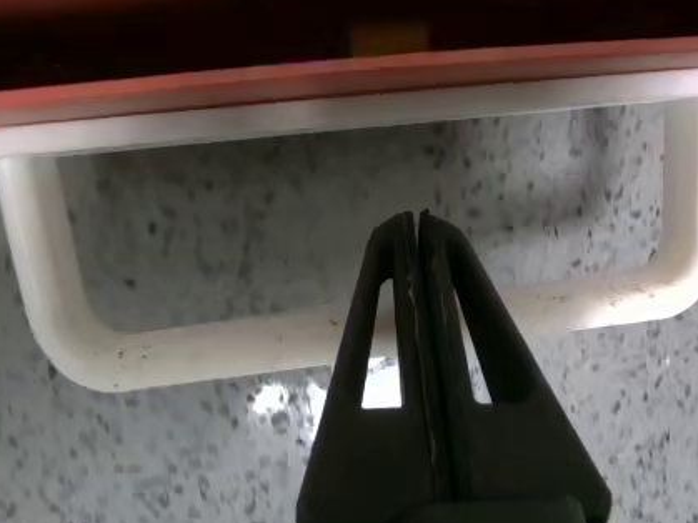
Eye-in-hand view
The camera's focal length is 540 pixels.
Looking at this photo, would you say the white loop handle at (x=180, y=355) is nearer to the camera than the surface at (x=510, y=413)? Return JSON.
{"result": false}

By what amount is the surface at (x=655, y=505) deeper than the surface at (x=252, y=303)? Report lengths in inches. No need to be exact. Return JSON.
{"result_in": 1}

Next: the surface at (x=247, y=492) or the surface at (x=319, y=323), which is closer to the camera? Return JSON.
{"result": "surface at (x=319, y=323)"}

What distance is the surface at (x=42, y=402) from the camera at? Report lengths in inches. No need to be exact. Return JSON.
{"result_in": 6}

How far does the surface at (x=249, y=498) lie from the point of view of this shot? Report lengths in inches. No need to be exact. Return JSON.
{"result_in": 6}

